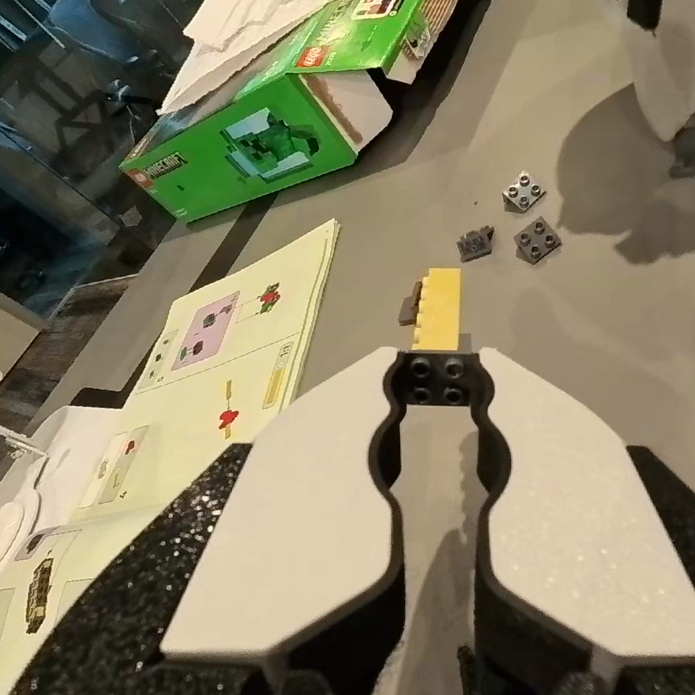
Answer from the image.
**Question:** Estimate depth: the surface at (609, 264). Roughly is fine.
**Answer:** That's 21 cm.

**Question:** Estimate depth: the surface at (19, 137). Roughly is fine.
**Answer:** That's 367 cm.

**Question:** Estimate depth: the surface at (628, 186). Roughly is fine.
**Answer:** That's 23 cm.

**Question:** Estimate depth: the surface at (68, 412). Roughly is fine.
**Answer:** That's 50 cm.

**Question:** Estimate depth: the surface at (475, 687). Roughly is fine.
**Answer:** That's 15 cm.

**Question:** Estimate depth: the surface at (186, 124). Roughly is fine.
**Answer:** That's 49 cm.

